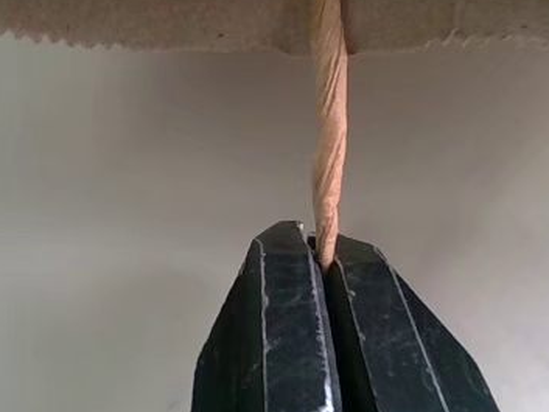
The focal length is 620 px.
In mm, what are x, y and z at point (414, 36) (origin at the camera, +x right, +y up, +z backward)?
(23, 28, -101)

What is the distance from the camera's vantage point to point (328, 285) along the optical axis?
0.254ft

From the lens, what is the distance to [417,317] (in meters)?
0.071

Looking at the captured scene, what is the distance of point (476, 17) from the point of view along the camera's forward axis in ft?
0.329

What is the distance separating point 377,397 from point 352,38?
0.061 m

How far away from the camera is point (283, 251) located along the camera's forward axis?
0.079m

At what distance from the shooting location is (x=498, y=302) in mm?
112

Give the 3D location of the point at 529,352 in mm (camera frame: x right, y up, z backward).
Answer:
(45, -26, -109)

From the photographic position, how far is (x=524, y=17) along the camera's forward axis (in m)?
0.100

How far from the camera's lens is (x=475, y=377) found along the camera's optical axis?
0.213 ft

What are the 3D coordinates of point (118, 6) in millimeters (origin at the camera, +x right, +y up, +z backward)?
(-26, 34, -102)

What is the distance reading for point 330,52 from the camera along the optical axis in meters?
0.094

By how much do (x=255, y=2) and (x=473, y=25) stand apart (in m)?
0.036

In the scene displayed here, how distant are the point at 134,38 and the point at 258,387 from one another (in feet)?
0.218

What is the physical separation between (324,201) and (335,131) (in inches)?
0.46

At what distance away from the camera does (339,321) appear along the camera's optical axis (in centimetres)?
7.1
